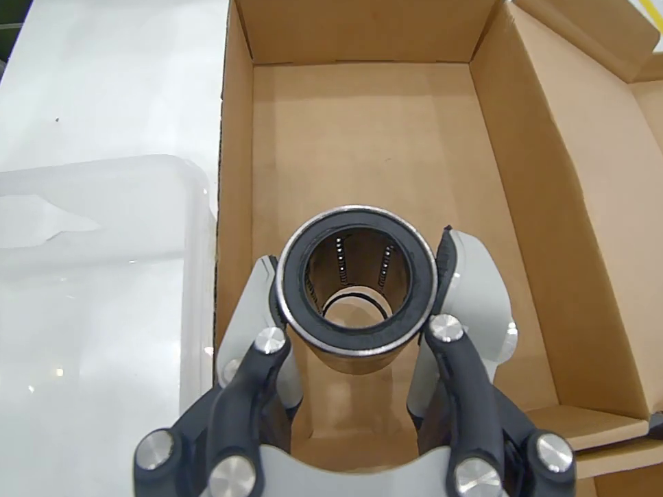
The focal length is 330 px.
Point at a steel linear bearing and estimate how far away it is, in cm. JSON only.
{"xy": [356, 338], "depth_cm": 9.9}
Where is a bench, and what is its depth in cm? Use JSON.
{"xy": [112, 45], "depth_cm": 29.3}
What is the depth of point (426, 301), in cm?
10.2
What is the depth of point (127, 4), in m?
0.311
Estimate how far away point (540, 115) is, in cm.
22.3
